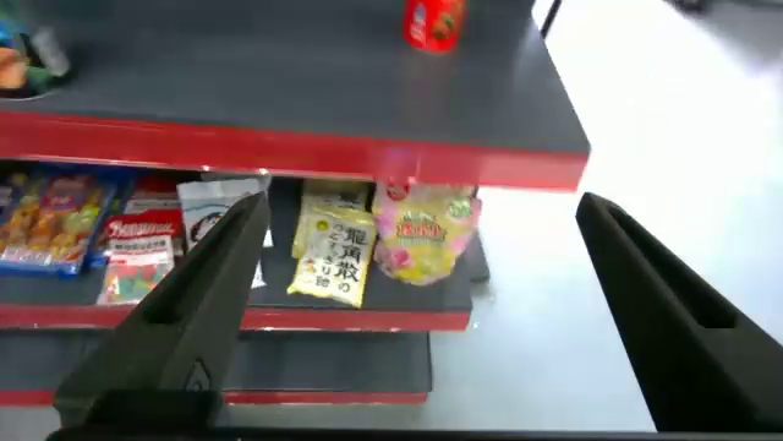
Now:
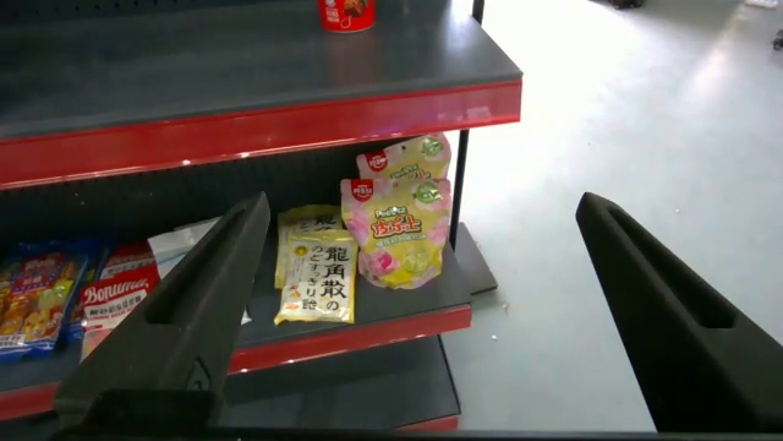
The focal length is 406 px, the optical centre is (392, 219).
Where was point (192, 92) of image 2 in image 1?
[273, 100]
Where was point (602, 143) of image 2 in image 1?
[624, 157]
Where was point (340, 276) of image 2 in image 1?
[356, 259]
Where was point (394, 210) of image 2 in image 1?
[423, 216]
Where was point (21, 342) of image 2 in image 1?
[48, 261]
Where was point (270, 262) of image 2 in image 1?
[290, 228]
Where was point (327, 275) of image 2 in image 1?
[343, 255]
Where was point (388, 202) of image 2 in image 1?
[419, 208]
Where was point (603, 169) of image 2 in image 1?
[618, 184]
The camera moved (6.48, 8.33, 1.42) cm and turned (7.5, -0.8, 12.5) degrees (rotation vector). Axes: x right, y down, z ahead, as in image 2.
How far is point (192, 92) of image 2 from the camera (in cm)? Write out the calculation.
Same point in image 1: (273, 100)
Lens distortion: small
With the camera's turn undone = (273, 100) rotated by (-7.5, 0.8, -12.5) degrees = (265, 183)
Shift in y = 183 − 92 = 91 px
Pixels from centre = 183 − 219 = -36 px
Depth = (focal length × move down − pixels from centre × move ahead) / shift = (406 × 8.33 − (-36) × 1.42) / 91 = (3381.98 − (-51.12)) / 91 = 3433.1 / 91 = 37.7 cm
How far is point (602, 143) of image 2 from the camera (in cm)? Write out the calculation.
Same point in image 1: (624, 157)
Lens distortion: small
With the camera's turn undone = (624, 157) rotated by (-7.5, 0.8, -12.5) degrees = (614, 161)
Shift in y = 161 − 143 = 18 px
Pixels from centre = 161 − 219 = -58 px
Depth = (focal length × move down − pixels from centre × move ahead) / shift = (406 × 8.33 − (-58) × 1.42) / 18 = (3381.98 − (-82.36)) / 18 = 3464.34 / 18 = 192.5 cm
